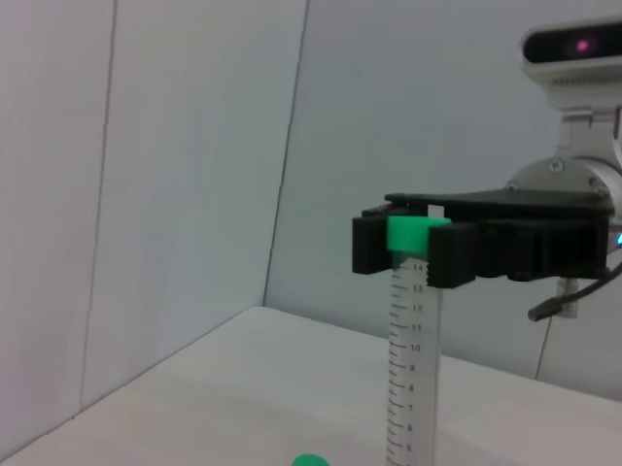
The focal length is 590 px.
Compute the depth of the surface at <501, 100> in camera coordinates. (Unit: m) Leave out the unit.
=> 0.768
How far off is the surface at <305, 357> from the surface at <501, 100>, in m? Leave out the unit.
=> 0.413
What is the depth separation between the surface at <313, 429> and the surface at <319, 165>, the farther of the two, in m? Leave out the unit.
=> 0.303
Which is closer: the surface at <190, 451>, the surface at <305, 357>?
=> surface at <190, 451>
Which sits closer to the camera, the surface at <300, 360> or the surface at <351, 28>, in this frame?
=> surface at <300, 360>
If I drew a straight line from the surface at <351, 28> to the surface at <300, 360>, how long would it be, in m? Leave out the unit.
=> 0.459
